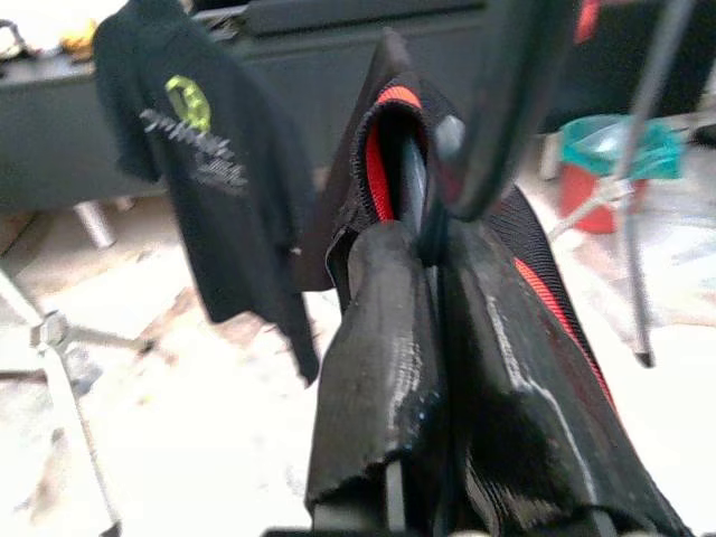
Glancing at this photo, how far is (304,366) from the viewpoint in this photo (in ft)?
2.558

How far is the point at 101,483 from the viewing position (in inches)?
29.29

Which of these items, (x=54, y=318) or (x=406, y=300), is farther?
(x=54, y=318)

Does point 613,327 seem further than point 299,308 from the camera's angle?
Yes

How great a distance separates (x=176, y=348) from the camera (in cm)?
105.8

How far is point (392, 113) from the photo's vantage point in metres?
0.104

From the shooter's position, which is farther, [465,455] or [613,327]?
[613,327]

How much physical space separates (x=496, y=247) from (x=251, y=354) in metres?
1.004

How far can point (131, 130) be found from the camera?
65.4cm

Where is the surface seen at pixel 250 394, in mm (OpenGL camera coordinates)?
(-227, -274, -937)

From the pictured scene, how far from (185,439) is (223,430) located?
75 mm

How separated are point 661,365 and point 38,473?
1230 millimetres

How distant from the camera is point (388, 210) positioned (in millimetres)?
105

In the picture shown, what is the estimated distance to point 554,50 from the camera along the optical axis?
48mm

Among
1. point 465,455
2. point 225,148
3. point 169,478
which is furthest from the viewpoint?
point 169,478

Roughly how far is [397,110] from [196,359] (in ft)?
3.374

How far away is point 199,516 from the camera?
765 mm

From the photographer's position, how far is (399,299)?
63mm

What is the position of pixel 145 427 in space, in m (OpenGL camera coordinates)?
(-0.430, -0.333, -0.904)

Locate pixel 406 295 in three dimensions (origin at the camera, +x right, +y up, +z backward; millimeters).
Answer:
(7, -5, -64)

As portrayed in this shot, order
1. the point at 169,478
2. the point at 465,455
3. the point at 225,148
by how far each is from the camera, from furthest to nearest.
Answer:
the point at 169,478
the point at 225,148
the point at 465,455

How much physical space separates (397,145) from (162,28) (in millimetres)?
528

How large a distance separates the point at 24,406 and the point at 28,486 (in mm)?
199
